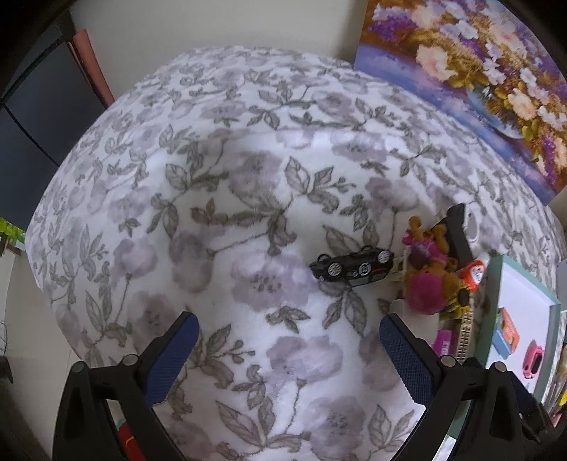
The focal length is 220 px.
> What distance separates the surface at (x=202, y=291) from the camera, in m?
Close to 0.189 m.
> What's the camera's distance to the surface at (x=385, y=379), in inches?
Close to 6.4 in.
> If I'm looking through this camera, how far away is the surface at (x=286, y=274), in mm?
195 mm or so.
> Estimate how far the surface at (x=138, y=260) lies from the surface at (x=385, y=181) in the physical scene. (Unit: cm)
About 29.1 cm.
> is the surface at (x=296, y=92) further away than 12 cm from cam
yes
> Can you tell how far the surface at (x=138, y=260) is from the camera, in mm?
Close to 197 mm.
